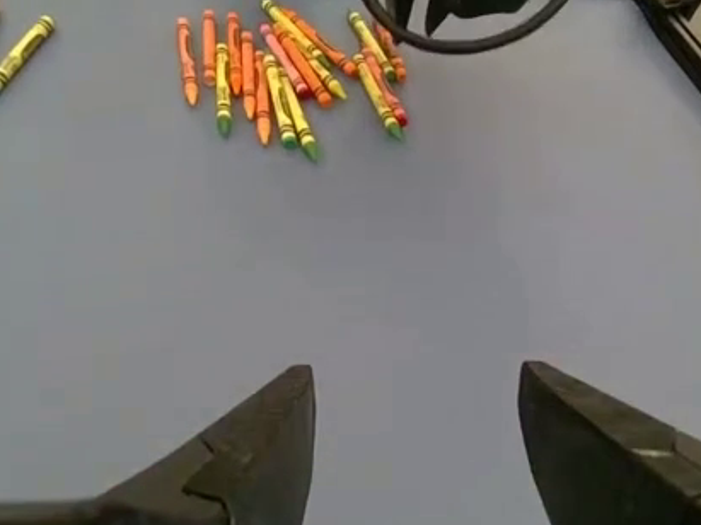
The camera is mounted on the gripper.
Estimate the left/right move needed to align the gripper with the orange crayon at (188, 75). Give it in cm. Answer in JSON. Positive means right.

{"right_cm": -12.6}

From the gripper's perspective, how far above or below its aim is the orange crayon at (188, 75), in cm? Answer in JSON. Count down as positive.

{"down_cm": -6.7}

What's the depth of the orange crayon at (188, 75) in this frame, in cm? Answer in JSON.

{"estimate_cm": 36.5}

